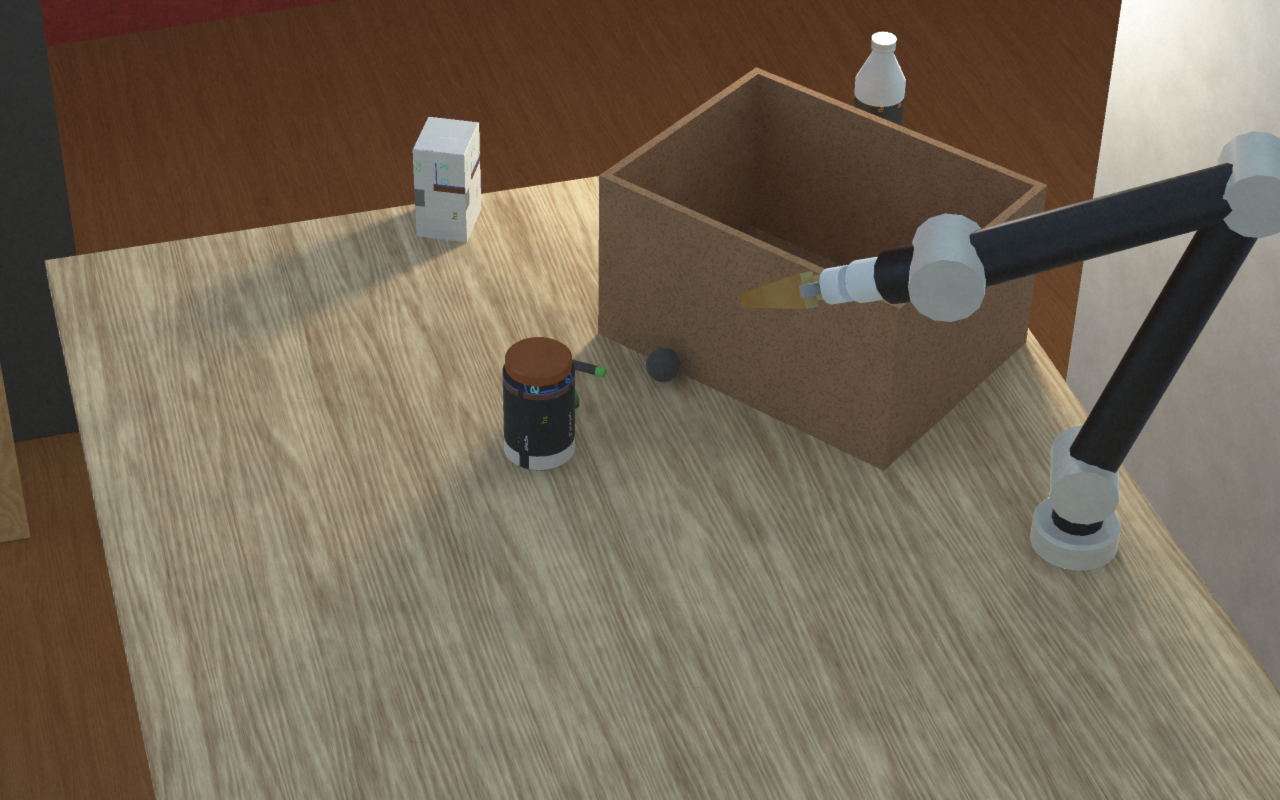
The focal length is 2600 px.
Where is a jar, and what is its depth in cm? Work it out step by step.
Location: (539, 403)
Endpoints: (538, 337), (538, 470)
Span in the image = 470 - 337 = 133 px
True span ≈ 14.6 cm
Distance = focal length · true span / span in the image = 2600 · 14.6 / 133 = 285.4 cm
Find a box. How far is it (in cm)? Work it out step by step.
Location: (447, 179)
Endpoints: (447, 119), (447, 239)
Span in the image = 239 - 119 = 120 px
True span ≈ 14.6 cm
Distance = focal length · true span / span in the image = 2600 · 14.6 / 120 = 316.3 cm
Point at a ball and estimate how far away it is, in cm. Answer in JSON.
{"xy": [662, 364], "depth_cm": 294.0}
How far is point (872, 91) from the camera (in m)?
3.208
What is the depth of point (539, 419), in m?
2.788
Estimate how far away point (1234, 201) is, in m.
2.427
